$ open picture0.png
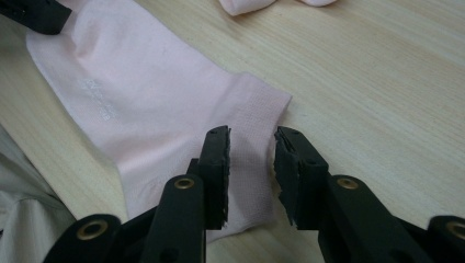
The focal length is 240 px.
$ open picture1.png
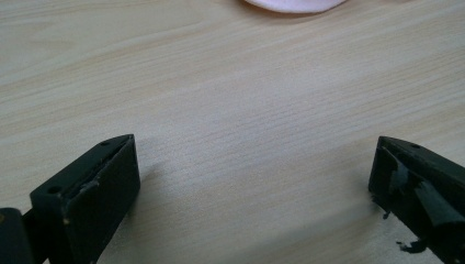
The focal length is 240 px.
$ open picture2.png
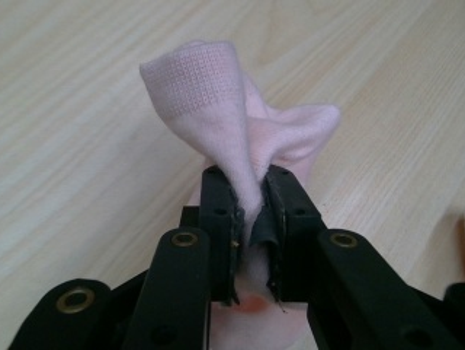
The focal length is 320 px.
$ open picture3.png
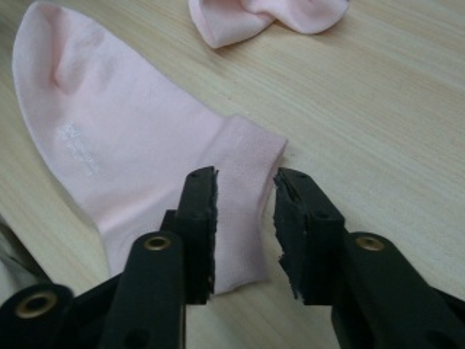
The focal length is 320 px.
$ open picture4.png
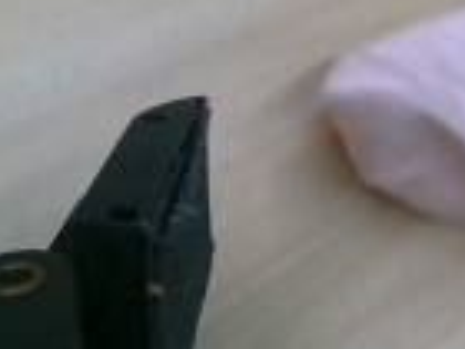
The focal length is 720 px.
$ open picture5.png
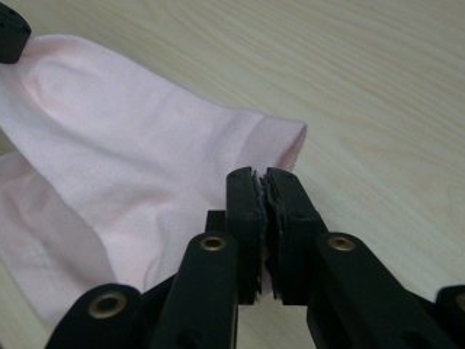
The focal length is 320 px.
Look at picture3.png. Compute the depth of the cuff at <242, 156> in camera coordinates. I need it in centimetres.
13.1

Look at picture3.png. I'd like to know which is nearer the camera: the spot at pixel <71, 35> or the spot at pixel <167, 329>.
spot at pixel <167, 329>

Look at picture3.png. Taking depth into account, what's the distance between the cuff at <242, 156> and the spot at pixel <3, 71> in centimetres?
17.6

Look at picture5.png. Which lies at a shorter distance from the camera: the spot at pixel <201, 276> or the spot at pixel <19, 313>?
spot at pixel <201, 276>

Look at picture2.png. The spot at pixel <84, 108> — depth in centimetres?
15.8

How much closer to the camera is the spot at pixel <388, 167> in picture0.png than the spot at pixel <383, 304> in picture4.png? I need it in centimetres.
4.6

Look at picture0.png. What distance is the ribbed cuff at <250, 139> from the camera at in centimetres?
9.8

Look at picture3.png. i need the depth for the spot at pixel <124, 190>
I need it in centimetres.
14.0

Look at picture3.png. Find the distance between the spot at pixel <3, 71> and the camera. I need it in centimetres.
19.7

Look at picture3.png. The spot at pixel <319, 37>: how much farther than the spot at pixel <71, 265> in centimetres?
3.5

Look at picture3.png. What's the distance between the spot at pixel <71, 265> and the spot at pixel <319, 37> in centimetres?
17.2

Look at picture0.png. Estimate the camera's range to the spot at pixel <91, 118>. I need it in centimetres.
11.6

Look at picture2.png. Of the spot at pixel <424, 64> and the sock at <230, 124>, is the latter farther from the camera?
No.

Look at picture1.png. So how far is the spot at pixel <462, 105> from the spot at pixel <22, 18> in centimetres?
24.2

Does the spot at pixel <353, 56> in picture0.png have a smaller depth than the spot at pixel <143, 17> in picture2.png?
Yes.

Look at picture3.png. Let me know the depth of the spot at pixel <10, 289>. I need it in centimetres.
18.3

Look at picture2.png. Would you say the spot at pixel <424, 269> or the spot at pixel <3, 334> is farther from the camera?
spot at pixel <424, 269>

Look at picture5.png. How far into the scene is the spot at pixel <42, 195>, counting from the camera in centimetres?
20.4

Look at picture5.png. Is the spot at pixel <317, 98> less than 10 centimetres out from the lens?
No.

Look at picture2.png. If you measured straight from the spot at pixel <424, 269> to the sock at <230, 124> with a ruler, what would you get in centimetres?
14.2

